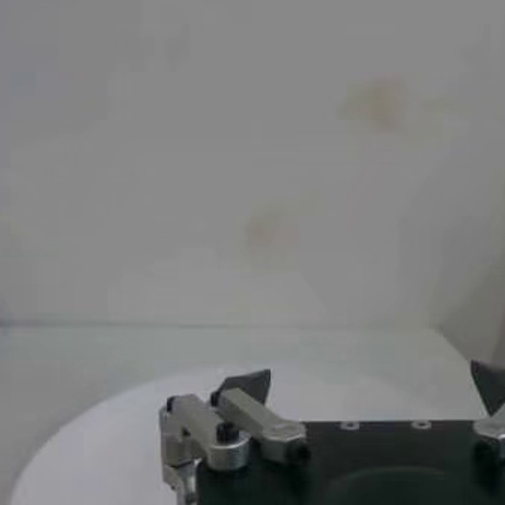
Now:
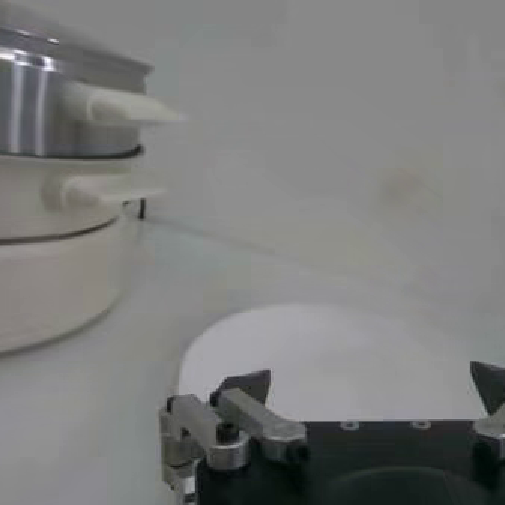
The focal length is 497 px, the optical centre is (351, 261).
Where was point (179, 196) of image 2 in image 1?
[32, 289]
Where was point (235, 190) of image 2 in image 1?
[92, 268]
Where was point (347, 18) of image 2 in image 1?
[168, 73]
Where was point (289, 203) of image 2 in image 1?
[154, 269]
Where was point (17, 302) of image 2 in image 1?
out of view
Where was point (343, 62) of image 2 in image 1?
[174, 116]
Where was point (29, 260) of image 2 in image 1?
out of view
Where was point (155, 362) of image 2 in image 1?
[1, 487]
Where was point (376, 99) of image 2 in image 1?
[217, 146]
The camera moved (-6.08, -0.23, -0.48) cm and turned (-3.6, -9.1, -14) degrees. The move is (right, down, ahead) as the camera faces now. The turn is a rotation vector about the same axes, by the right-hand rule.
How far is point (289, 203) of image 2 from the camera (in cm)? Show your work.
Same point in image 1: (154, 269)
Lens distortion: small
Corrected for the turn = (154, 269) rotated by (3.6, 9.1, 14) degrees = (247, 202)
Shift in x = 247 - 289 = -42 px
Pixels from centre = 247 - 351 = -104 px
Depth = (focal length * move right - pixels from centre * move ahead) / shift = (497 * (-6.08) - (-104) * (-0.48)) / (-42) = (-3021.76 - 49.92) / (-42) = -3071.68 / (-42) = 73.1 cm
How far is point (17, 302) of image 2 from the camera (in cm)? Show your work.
Same point in image 1: out of view, so can't triangulate
Estimated depth ≈ 34.2 cm
